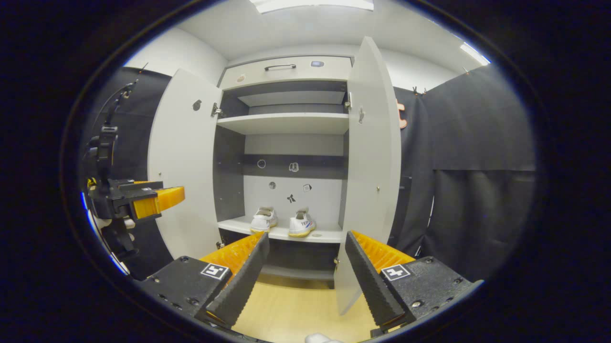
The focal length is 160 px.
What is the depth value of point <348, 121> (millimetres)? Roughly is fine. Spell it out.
four hundred sixty-four millimetres
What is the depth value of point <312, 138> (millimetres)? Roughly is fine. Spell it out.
seven hundred millimetres
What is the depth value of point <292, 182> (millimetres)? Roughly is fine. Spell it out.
seven hundred twenty-two millimetres
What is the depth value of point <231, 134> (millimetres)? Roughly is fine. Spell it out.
five hundred eighty-six millimetres
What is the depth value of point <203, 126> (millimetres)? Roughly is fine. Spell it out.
three hundred ninety-four millimetres
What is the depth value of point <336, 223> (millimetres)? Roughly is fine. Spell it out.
seven hundred millimetres
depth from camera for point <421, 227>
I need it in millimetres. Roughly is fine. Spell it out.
eight hundred forty-three millimetres
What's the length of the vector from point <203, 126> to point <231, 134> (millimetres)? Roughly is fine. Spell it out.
one hundred ninety-three millimetres
